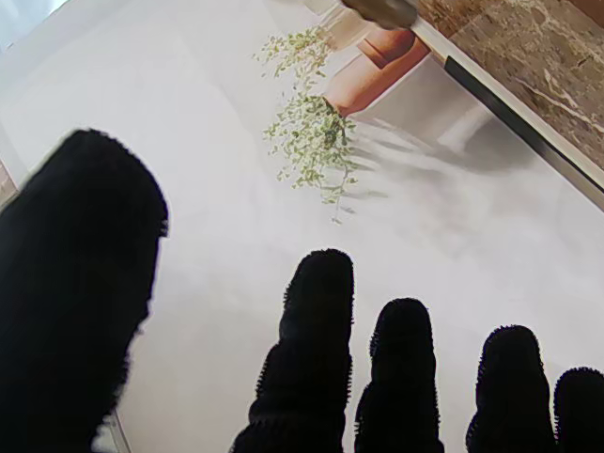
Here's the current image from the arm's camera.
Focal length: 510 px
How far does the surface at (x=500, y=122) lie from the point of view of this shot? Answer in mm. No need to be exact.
636

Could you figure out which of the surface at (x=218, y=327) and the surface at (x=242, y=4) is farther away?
surface at (x=242, y=4)

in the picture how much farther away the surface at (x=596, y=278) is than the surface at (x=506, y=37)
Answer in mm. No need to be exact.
83

